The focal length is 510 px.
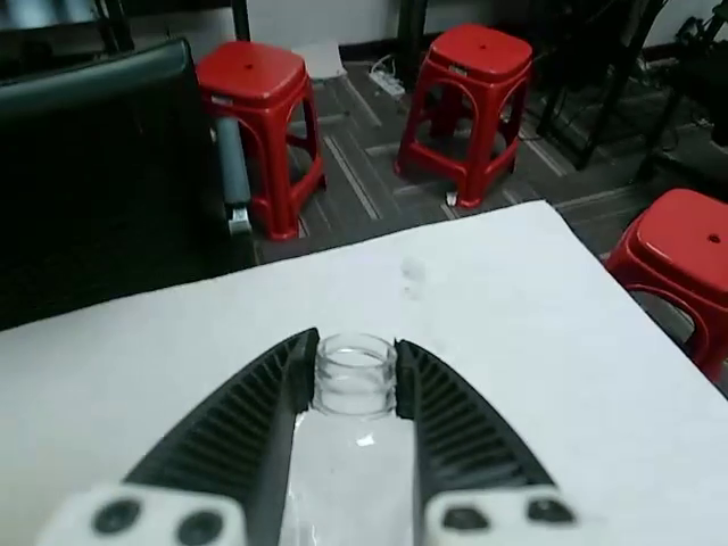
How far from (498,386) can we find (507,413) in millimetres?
24

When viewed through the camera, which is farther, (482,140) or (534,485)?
(482,140)

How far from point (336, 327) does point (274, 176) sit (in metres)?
0.939

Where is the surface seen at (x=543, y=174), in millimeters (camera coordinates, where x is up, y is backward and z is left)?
(339, -1760, -579)

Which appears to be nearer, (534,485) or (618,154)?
(534,485)

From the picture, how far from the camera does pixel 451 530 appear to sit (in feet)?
0.236

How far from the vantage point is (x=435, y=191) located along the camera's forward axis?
164.7 cm

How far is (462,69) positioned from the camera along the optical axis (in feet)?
4.397

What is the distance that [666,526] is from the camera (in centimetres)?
36.6

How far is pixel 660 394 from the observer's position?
43.4 centimetres

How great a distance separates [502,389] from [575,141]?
5.602 ft

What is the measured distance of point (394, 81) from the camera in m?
2.055

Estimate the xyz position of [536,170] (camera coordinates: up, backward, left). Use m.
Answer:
(0.358, -1.776, -0.560)

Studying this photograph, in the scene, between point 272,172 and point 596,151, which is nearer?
point 272,172

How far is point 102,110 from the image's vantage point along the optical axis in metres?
0.508

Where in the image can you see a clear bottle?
(347, 466)

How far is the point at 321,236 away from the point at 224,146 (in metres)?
0.737

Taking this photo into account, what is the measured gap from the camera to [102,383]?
418mm
